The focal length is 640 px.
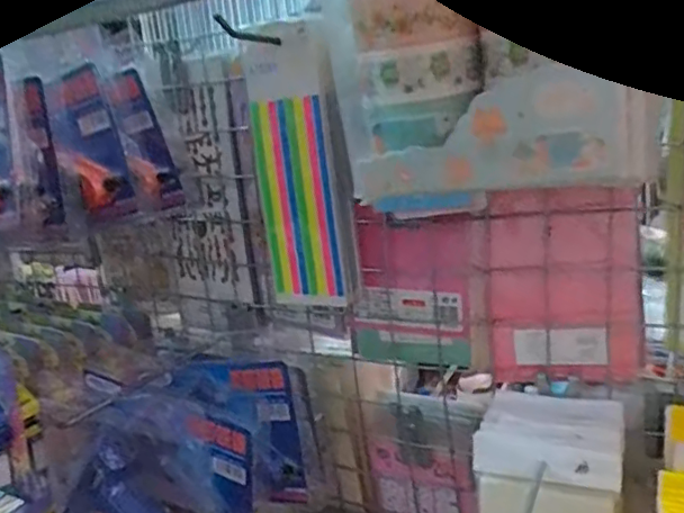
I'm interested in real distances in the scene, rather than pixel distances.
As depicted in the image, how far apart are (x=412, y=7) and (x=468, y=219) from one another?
0.27 metres

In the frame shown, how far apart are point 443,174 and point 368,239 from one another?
290mm

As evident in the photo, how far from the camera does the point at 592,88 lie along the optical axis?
159 mm

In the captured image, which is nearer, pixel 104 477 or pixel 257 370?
pixel 104 477

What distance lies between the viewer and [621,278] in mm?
403

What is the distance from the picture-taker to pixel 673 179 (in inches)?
14.55

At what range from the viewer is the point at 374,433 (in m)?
0.54

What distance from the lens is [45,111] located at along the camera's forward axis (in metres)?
0.41

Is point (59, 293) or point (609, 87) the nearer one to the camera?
point (609, 87)

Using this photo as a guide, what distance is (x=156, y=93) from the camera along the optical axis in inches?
19.77

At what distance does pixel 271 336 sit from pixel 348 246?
0.470 feet

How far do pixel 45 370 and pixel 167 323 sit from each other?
117mm

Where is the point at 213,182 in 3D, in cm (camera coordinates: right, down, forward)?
(-10.9, -6.2, 54.0)

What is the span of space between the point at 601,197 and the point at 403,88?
25.8cm

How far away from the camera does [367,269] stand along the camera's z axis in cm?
47.6

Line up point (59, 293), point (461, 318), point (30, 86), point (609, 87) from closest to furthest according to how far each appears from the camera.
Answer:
point (609, 87) < point (30, 86) < point (461, 318) < point (59, 293)

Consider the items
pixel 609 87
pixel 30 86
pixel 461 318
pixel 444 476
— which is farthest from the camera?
pixel 444 476

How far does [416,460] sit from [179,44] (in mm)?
397

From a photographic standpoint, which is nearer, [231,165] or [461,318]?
[461,318]

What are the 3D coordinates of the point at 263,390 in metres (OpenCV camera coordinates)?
(-0.059, 0.102, 0.486)

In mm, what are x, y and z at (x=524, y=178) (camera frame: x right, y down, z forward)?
(48, -21, 169)

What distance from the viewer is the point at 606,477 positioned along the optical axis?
1.164 ft

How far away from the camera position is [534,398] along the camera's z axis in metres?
0.43
